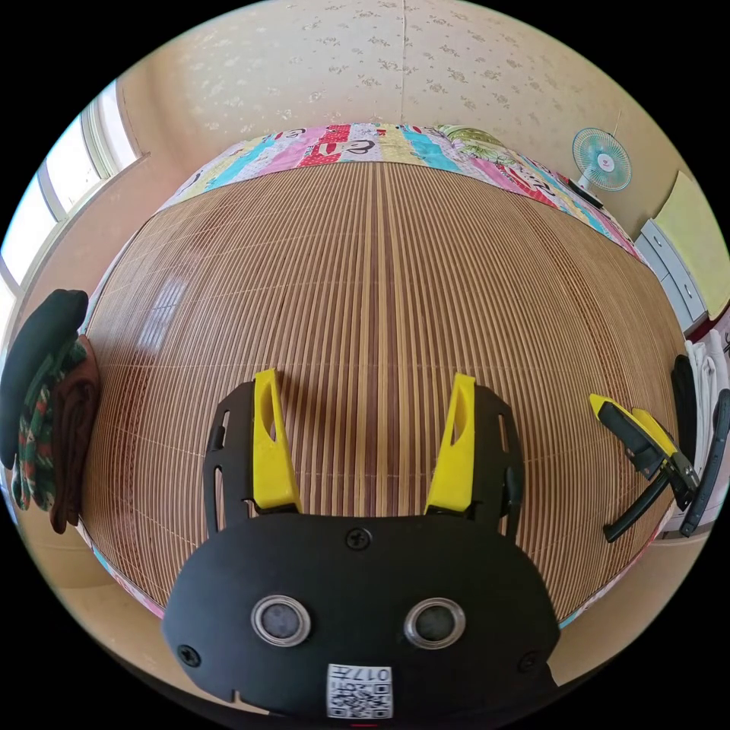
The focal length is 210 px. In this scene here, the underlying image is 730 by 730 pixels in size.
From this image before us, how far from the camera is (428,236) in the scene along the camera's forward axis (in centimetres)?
27.9

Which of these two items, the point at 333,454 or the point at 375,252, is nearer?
the point at 333,454

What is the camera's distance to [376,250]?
26.7 cm

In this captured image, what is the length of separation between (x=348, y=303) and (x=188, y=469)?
26.0 centimetres

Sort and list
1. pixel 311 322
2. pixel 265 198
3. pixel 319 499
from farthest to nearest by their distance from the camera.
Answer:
pixel 265 198, pixel 311 322, pixel 319 499

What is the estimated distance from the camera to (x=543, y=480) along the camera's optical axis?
0.521 feet

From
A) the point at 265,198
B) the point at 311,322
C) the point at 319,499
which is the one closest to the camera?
the point at 319,499

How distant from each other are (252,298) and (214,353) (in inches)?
3.42

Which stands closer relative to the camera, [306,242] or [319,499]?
[319,499]

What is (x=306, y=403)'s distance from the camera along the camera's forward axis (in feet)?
0.628

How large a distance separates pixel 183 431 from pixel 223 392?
74mm

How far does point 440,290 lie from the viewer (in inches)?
9.43

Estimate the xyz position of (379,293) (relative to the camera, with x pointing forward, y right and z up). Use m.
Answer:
(0.237, 0.013, 0.091)

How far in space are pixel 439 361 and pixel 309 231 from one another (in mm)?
284

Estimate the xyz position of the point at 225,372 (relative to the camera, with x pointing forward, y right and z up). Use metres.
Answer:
(0.214, -0.163, 0.000)

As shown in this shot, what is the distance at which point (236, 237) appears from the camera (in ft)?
1.008

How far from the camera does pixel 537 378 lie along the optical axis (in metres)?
0.198

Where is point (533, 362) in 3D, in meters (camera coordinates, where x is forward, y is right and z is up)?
(0.205, 0.192, 0.012)

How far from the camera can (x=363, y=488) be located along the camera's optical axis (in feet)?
0.537

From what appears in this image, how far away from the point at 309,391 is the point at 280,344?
0.220 feet

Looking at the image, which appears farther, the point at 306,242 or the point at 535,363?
the point at 306,242

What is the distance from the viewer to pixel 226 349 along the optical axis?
225 millimetres

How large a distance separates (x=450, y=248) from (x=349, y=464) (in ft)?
1.016
